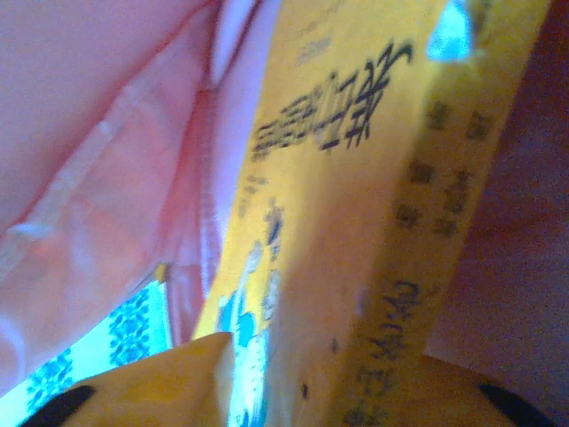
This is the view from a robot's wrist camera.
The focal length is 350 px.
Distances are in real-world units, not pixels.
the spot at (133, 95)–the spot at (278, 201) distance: 14 centimeters
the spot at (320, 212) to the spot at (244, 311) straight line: 5 centimeters
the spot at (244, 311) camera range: 11 centimeters
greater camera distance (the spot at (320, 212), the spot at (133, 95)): The spot at (133, 95)
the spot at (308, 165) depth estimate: 8 centimeters
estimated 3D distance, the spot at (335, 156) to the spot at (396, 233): 3 centimeters
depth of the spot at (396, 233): 5 centimeters
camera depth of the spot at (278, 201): 10 centimeters
